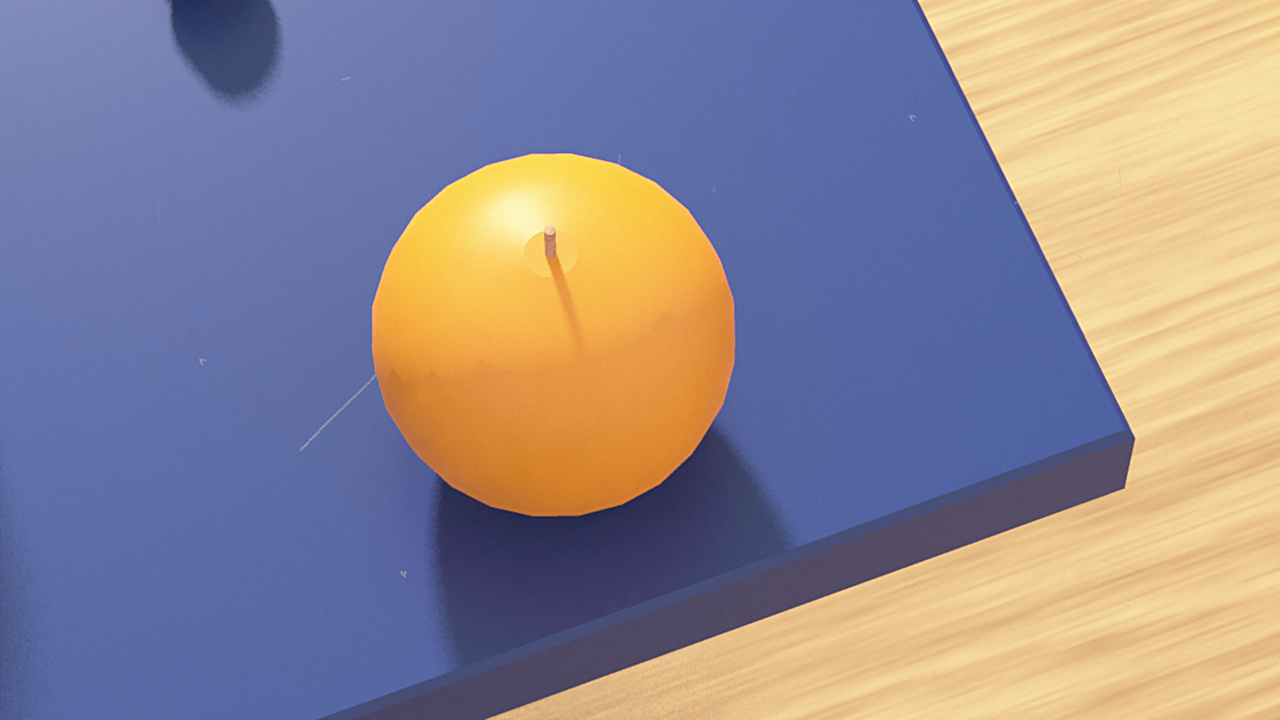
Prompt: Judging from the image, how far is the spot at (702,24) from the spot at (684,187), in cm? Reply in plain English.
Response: That's roughly 4.4 cm.

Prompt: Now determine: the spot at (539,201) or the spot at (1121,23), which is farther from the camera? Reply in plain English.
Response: The more distant is the spot at (1121,23).

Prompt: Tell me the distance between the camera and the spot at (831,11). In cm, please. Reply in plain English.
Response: I'd say 105.8 cm.

